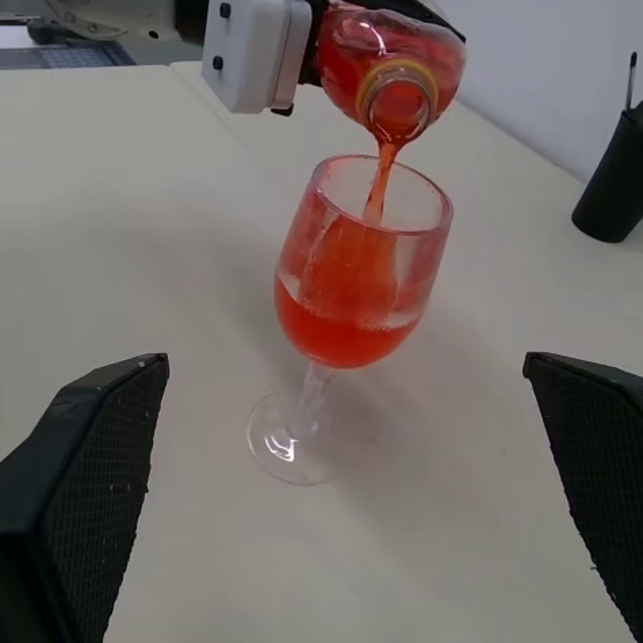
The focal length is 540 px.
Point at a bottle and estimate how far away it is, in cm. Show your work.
Position in the image: (390, 67)
Opposite edges: (319, 57), (452, 97)
Span in pixels = sqrt((452 - 319)^2 + (97 - 57)^2) = 139 px
Physical span ≈ 5.6 cm
Distance from the camera = focal length * physical span / span in pixels = 540 * 5.6 / 139 = 21.8 cm
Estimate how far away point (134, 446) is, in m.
0.085
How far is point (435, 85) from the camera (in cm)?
20.4
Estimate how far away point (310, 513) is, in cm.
28.8
